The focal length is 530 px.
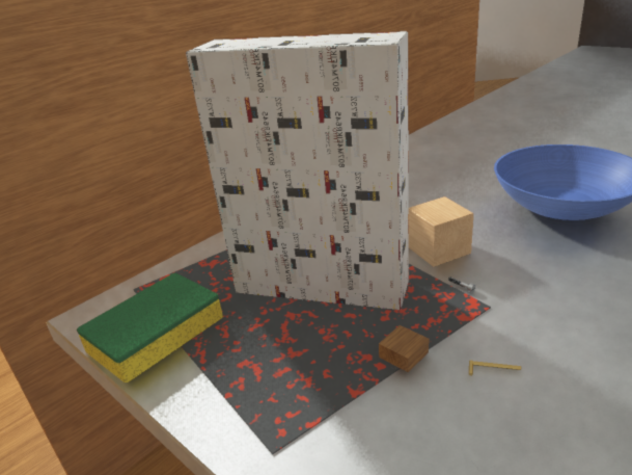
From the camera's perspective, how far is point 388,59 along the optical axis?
40.3 centimetres

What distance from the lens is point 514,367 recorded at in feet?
1.431

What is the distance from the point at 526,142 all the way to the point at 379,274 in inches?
20.14

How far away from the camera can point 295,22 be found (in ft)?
3.695

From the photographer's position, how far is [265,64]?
1.425ft

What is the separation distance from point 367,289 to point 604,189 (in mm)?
381

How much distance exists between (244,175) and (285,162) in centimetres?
4.5

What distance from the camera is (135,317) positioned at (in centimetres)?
50.0

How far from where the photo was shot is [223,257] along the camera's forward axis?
0.641 metres

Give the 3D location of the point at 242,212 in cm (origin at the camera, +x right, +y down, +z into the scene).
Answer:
(-7.2, -2.4, 51.5)

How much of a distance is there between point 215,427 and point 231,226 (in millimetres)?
197

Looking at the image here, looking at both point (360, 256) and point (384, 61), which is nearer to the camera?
point (384, 61)

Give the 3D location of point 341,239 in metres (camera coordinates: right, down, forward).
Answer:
(0.025, 0.002, 0.497)

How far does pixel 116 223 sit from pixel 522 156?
0.689 meters

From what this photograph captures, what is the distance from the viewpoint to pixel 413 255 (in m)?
0.608

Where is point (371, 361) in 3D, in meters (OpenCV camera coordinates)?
(0.048, 0.109, 0.460)

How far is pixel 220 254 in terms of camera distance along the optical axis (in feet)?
2.127

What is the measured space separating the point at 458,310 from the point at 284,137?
234 millimetres

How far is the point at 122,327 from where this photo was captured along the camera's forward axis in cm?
48.7
